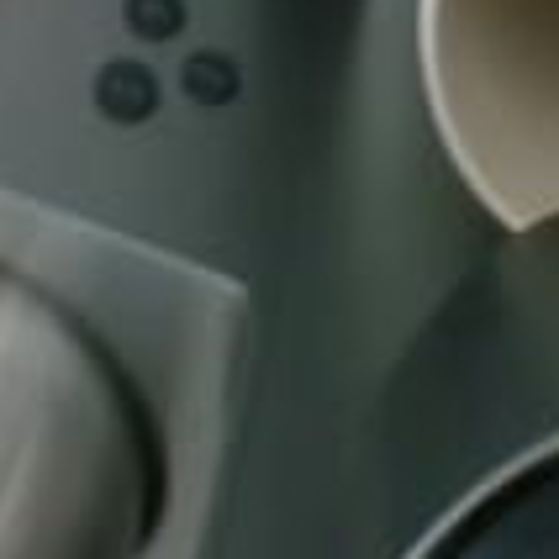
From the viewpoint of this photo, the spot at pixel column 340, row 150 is 0.336 m away.
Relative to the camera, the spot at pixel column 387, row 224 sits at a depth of 0.325 m.
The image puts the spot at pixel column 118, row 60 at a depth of 0.343 m.
